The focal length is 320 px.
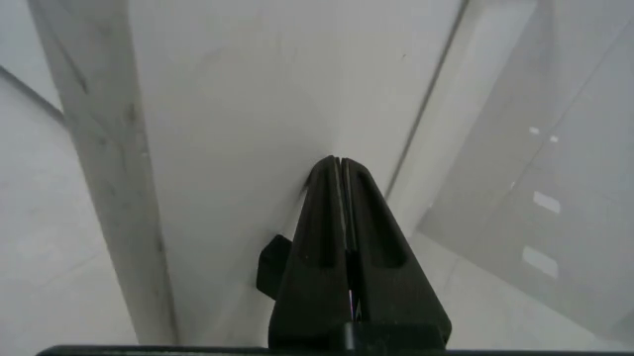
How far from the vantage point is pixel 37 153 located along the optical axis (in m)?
1.171

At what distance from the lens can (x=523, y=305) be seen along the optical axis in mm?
1005

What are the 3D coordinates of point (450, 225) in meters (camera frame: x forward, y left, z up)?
(1.004, -0.410, -0.144)

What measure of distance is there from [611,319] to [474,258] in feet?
1.180

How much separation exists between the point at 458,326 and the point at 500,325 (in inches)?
6.64

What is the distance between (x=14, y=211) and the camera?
3.109 ft

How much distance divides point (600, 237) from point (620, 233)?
0.039 metres

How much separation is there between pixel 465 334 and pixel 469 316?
0.058m

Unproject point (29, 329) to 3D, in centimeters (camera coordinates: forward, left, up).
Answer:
(70.0, 62.7, -32.7)

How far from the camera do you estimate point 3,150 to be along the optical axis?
3.782 feet

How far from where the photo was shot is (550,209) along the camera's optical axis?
84.7cm

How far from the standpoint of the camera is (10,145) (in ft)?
3.869

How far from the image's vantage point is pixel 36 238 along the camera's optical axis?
884mm

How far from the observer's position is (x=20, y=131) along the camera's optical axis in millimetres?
1268

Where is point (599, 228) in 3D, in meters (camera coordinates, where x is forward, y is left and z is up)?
(0.815, -0.711, -0.125)

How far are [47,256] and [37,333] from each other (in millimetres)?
225

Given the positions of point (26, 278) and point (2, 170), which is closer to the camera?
point (26, 278)

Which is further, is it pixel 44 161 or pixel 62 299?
pixel 44 161

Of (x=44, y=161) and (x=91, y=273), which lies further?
(x=44, y=161)

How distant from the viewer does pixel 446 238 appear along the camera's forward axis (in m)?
1.029

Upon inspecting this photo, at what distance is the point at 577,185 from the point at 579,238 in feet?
0.526
